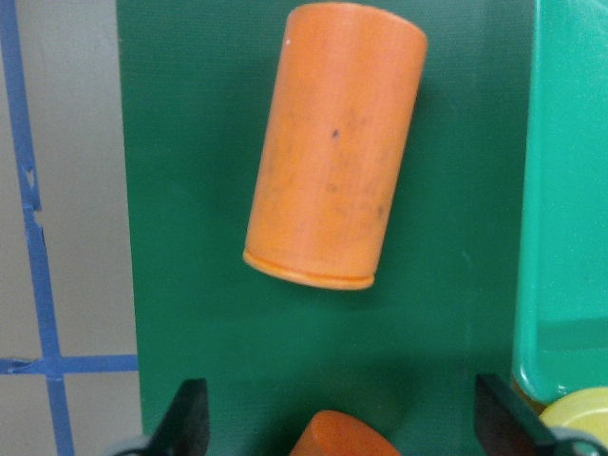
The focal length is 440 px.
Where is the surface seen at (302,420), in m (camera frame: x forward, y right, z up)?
(0.179, -0.001, -0.078)

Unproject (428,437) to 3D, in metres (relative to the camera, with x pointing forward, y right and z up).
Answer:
(0.181, 0.050, -0.086)

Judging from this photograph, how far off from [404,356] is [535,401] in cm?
11.2

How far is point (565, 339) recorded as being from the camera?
0.25m

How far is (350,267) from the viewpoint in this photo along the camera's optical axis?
139 millimetres

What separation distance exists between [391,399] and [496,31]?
5.72 inches

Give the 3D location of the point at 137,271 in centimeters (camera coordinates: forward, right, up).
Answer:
(16.8, -6.4, -1.6)

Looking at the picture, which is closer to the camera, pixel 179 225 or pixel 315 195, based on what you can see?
pixel 315 195

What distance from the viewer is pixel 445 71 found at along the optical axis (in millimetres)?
161

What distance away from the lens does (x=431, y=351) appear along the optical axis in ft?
0.58

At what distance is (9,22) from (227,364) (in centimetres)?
20.6

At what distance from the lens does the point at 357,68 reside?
129 mm

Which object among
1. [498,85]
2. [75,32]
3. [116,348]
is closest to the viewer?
[498,85]

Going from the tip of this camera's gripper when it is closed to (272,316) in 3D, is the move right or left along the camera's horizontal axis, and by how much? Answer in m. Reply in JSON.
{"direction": "left", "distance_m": 0.025}

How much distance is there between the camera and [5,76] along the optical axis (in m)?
0.23

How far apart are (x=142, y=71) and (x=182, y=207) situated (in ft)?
0.17

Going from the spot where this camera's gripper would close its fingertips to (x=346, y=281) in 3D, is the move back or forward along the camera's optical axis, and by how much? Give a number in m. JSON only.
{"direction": "back", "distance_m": 0.021}

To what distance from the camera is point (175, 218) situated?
0.17 metres

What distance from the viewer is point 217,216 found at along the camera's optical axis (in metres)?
0.17

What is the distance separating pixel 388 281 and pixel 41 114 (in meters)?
0.20

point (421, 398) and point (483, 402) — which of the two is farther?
point (421, 398)

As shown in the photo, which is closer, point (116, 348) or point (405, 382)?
point (405, 382)

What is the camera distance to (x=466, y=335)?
0.573ft

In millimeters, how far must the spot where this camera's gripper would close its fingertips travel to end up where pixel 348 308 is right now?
30

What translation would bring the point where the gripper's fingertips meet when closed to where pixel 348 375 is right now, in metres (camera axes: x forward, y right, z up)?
(0.017, 0.005, -0.001)

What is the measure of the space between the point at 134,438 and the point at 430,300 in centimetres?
19.3

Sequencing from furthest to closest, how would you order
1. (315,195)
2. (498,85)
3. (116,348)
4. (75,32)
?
1. (116,348)
2. (75,32)
3. (498,85)
4. (315,195)
